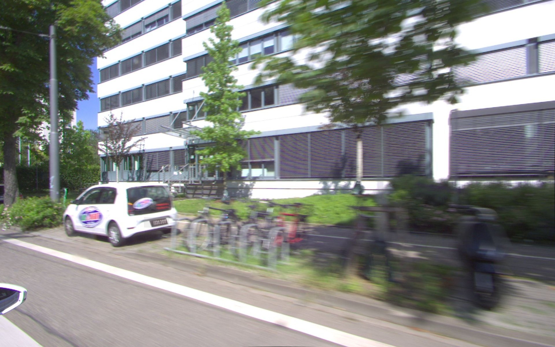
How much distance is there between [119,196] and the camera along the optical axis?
6.85 metres

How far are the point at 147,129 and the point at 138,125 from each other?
129 inches

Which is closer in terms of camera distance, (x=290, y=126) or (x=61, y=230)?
(x=61, y=230)

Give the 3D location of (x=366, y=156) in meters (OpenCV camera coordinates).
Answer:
(4.60, -1.10, 14.82)

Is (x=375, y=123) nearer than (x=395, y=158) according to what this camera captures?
Yes

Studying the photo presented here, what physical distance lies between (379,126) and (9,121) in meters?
14.9

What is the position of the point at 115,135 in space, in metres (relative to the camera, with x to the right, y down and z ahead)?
(-13.35, -3.42, 23.36)

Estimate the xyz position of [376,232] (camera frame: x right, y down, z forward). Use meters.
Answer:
(2.72, 1.43, 7.80)

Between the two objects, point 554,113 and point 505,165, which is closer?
point 554,113

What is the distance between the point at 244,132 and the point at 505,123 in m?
12.3

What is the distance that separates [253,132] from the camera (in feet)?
52.2

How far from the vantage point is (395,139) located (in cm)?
1408

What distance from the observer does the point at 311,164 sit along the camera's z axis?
16229 mm

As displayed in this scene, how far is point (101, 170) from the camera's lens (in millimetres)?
36595

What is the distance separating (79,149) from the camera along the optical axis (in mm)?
27448

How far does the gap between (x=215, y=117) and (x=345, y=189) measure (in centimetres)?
765

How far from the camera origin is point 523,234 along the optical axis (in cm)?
649

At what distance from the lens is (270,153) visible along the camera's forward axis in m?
18.1

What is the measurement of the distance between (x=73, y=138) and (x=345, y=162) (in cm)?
2217

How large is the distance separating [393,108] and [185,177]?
19494 mm

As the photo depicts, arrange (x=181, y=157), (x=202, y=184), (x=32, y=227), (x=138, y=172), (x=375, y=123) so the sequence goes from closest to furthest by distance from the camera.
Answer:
(x=375, y=123) < (x=32, y=227) < (x=202, y=184) < (x=181, y=157) < (x=138, y=172)

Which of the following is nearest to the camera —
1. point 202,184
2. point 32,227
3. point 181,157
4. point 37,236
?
point 37,236

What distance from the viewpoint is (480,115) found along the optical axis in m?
13.2
